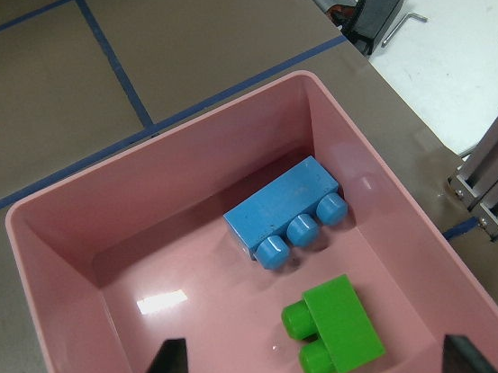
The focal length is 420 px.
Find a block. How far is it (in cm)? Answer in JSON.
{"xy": [329, 316], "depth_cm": 30.6}
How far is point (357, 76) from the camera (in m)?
0.45
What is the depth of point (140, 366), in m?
0.33
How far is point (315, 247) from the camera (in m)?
0.37
